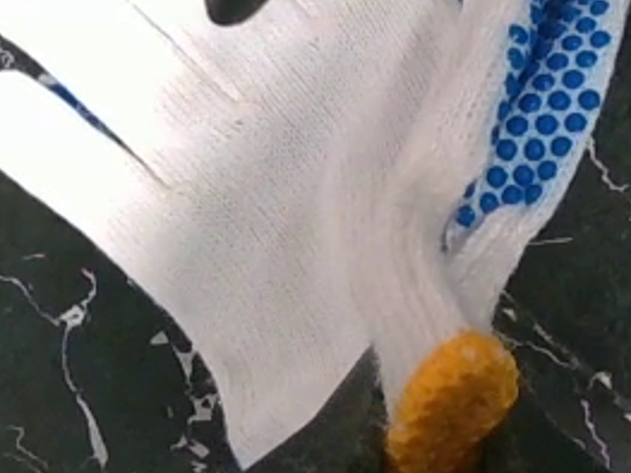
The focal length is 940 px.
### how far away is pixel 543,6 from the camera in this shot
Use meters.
Approximately 0.18 m.

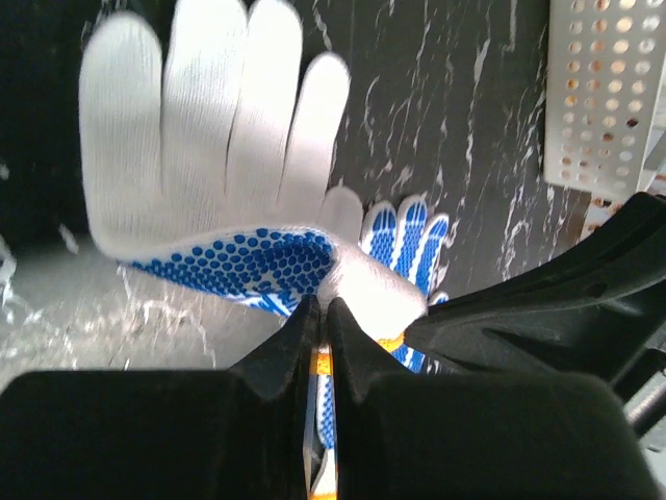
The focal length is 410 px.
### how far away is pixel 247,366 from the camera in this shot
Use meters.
Approximately 0.08 m.

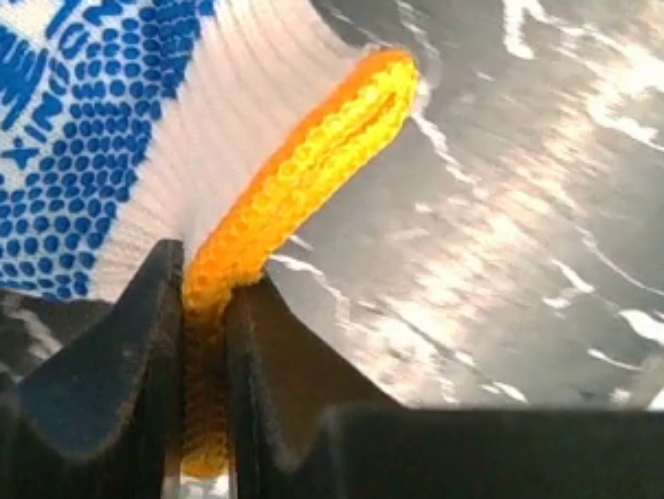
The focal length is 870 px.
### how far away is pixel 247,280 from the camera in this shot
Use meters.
Approximately 0.12 m.

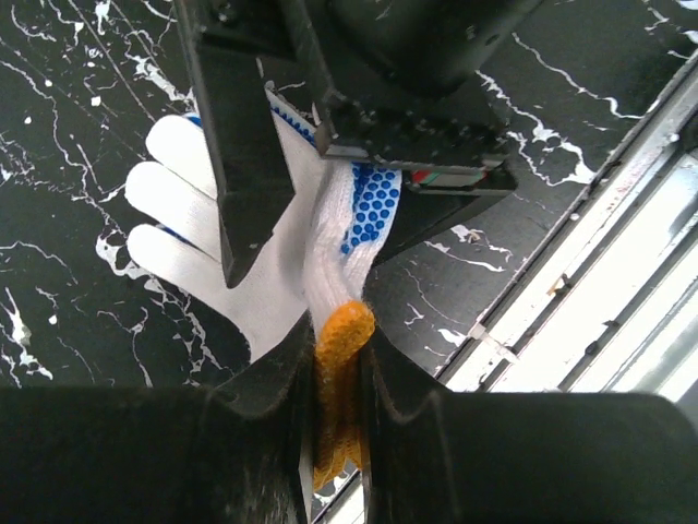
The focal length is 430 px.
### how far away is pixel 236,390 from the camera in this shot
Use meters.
Approximately 0.08 m.

